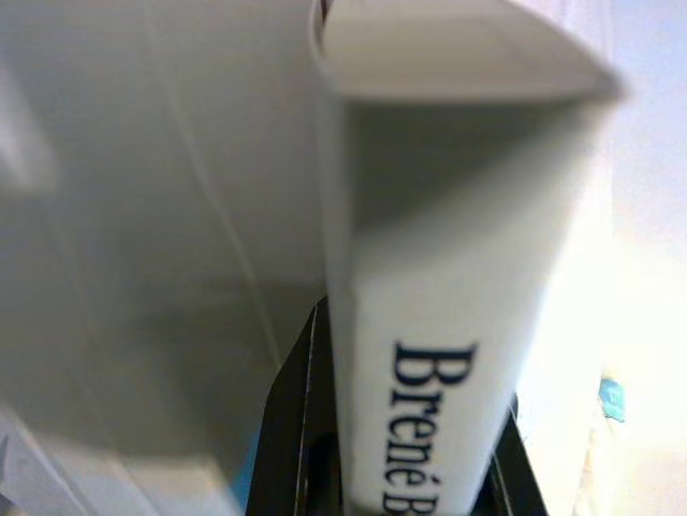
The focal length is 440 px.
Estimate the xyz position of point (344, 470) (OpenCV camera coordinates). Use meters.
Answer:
(0.000, 0.031, 0.062)

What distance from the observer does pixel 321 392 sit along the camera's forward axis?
6.7 cm

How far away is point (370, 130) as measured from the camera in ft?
0.163

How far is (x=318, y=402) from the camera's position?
6.6cm

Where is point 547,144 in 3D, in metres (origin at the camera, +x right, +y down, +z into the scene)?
(0.039, -0.022, 0.084)

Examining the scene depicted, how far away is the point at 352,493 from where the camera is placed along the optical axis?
0.201 feet

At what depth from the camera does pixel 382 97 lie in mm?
52

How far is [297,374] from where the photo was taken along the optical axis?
70 millimetres

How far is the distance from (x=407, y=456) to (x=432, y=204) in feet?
0.110

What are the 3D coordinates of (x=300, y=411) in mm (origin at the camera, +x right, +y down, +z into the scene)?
(-7, 23, 65)

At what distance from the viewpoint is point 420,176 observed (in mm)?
46

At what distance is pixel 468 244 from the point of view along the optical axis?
0.153ft

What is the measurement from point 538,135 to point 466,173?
0.042m

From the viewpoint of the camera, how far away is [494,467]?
0.062 m
